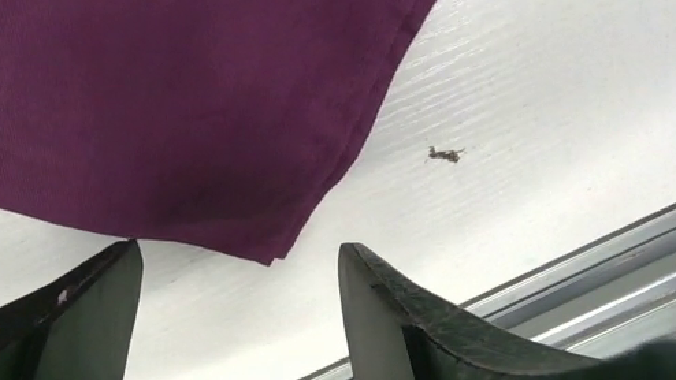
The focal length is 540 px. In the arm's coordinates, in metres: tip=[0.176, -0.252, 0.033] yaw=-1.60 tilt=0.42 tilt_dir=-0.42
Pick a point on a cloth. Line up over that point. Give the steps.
Cloth: at (144, 48)
Spot straight below the gripper: (229, 211)
Offset right in the picture ≈ -0.021 m
Offset up in the picture ≈ 0.052 m
Picture right, in the arm's axes = (cos(yaw), sin(yaw)) = (cos(-1.60), sin(-1.60)) = (-0.029, -1.000)
Picture up, in the arm's axes = (-sin(yaw), cos(yaw)) = (1.000, -0.029)
Move = offset right * picture right + offset up * picture up = -0.021 * (-0.029, -1.000) + 0.052 * (1.000, -0.029) = (0.053, 0.019) m
Goal = tip + move = (0.176, -0.252) + (0.053, 0.019) = (0.229, -0.233) m
Distance to move = sqrt(0.053^2 + 0.019^2) = 0.056 m
Lined up before moving (within 0.02 m)? 0.056 >= 0.02, so no
